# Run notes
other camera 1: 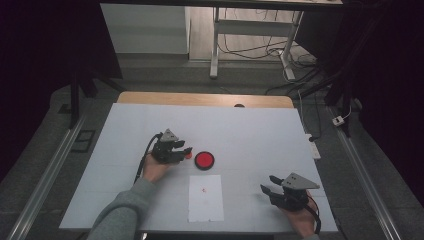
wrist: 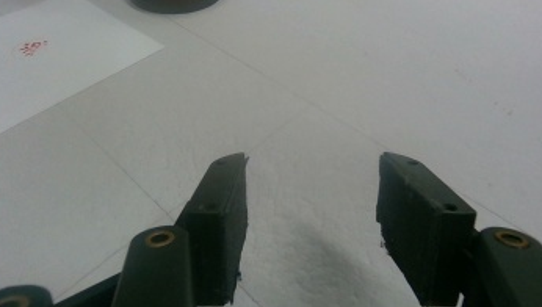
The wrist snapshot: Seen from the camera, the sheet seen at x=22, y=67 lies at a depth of 0.195 metres.
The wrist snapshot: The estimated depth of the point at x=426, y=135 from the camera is 0.167 metres.
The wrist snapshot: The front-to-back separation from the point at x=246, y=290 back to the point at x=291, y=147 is 0.043 metres.
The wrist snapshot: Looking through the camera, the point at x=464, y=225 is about 0.066 metres away.
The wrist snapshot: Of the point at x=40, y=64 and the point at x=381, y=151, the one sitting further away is the point at x=40, y=64.
